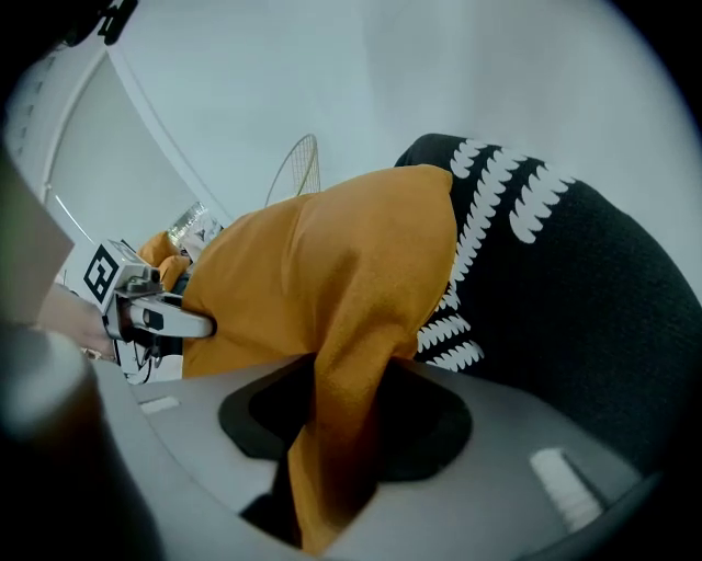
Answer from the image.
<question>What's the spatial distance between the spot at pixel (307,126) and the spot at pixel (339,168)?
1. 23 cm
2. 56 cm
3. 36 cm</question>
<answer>3</answer>
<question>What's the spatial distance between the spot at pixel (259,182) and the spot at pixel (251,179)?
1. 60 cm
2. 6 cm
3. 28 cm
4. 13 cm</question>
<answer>2</answer>
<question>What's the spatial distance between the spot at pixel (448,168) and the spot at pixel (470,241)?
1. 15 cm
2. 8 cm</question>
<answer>1</answer>
